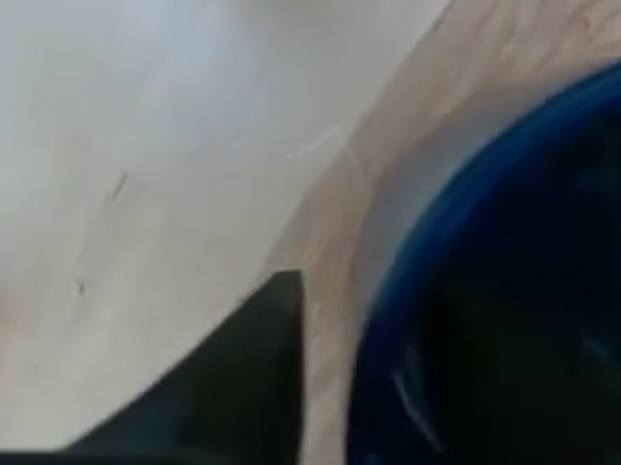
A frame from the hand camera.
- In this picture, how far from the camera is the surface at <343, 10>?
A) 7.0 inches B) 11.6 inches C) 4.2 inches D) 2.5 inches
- A
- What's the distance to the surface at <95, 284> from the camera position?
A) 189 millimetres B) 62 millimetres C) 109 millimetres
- A
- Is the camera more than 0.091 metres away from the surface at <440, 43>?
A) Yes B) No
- A
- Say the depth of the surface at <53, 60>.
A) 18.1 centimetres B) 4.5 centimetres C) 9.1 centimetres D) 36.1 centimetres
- A
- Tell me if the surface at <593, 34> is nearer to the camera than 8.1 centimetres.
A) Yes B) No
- B
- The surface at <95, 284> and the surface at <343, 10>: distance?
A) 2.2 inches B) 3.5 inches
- B
